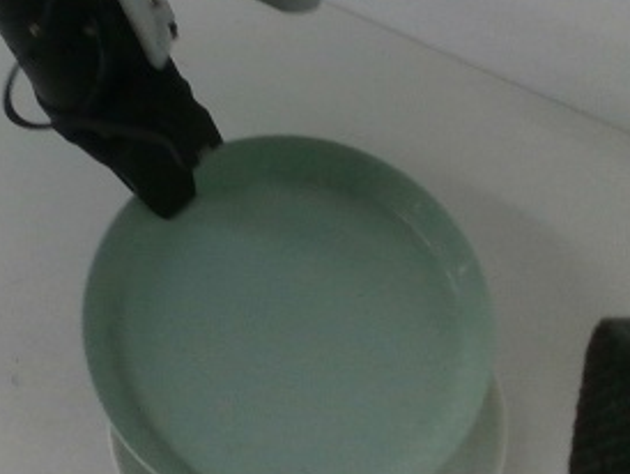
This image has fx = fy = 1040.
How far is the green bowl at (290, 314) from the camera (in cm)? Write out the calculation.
Real size ≈ 18.7 cm
Opposite edges: (118, 436), (461, 234)
Size in the image = √((461 − 118)² + (436 − 234)²) = 398 px
Distance from the camera = focal length × real size / size in the image = 1040 × 18.7 / 398 = 48.9 cm
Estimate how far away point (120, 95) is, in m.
0.431
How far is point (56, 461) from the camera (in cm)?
49.9
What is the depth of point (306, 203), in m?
0.524
